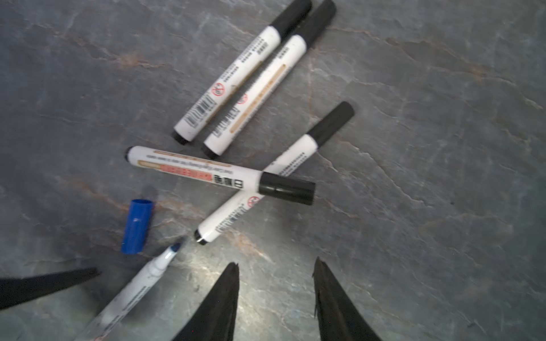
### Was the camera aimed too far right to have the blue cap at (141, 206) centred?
yes

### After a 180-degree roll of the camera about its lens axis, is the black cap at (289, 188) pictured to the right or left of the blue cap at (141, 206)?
left

